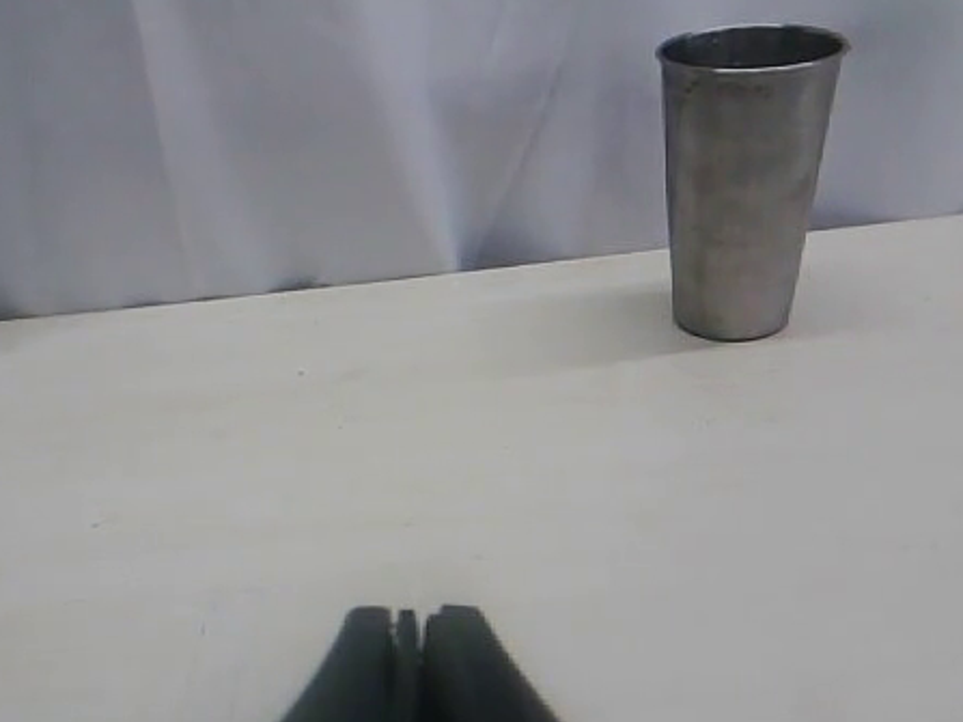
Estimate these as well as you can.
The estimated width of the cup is 7.2 cm.
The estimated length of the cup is 15.8 cm.
